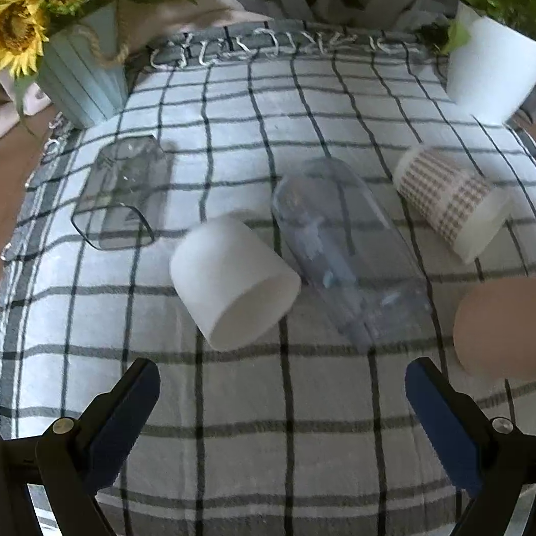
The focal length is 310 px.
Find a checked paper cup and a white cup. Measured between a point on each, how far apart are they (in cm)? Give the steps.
Checked paper cup: pixel (449, 208), depth ≈ 20.8 cm
White cup: pixel (235, 284), depth ≈ 16.2 cm
Offset in the image plane ≈ 16.0 cm
Depth offset = 20.8 − 16.2 = 4.6 cm
Total distance = √(offset in the image plane² + depth offset²) = √(16.0² + 4.6²) = 16.6 cm
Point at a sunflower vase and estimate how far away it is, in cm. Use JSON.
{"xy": [82, 75], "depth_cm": 26.6}
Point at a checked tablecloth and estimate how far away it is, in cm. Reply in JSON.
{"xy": [286, 437], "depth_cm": 18.4}
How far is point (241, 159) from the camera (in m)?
0.294
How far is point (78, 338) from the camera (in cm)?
21.3
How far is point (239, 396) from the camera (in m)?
0.197
